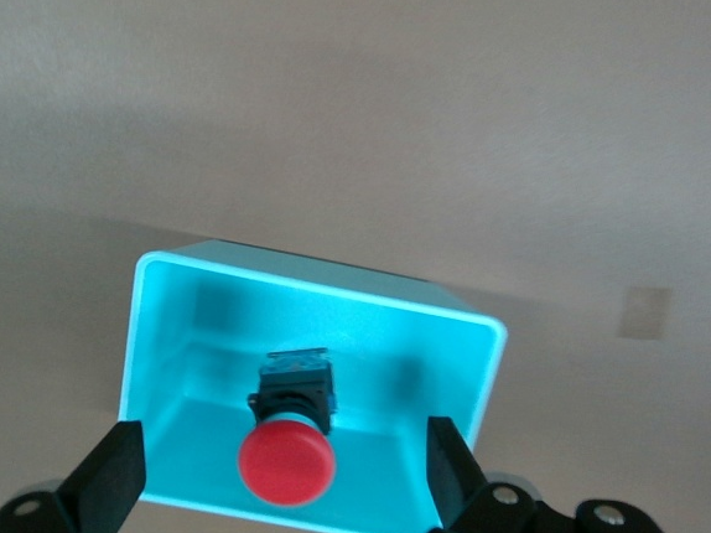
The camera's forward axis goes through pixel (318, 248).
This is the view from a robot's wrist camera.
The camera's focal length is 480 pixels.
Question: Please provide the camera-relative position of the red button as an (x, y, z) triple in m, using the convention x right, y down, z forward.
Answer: -0.014, 0.087, 0.196

